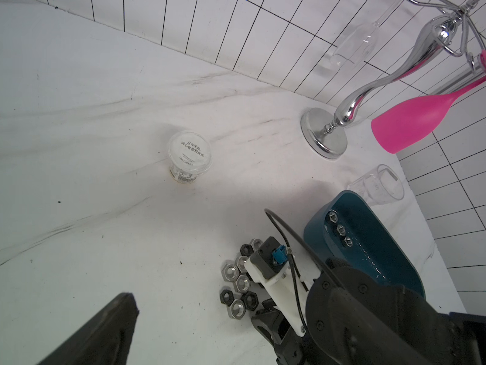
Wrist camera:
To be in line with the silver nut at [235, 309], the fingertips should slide 1.4 centimetres to the right.
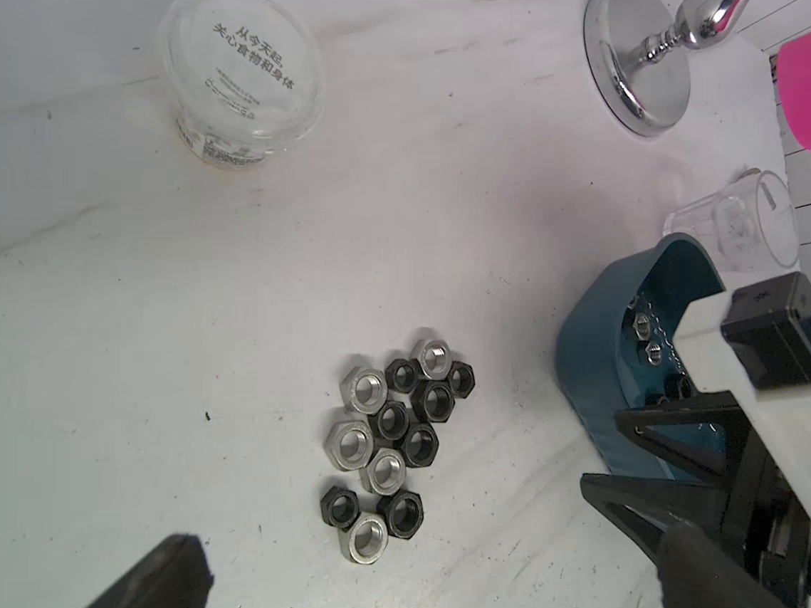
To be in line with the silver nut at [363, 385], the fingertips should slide 3.1 centimetres to the left.
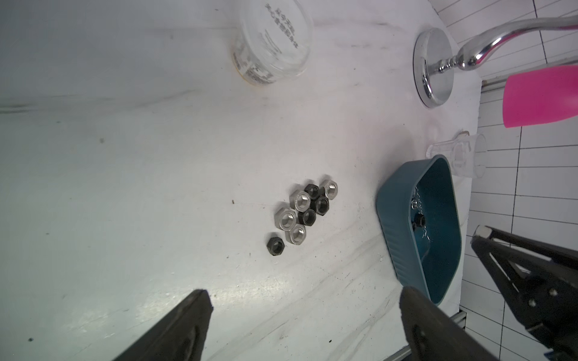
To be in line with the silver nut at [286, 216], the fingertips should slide 1.5 centimetres to the left.
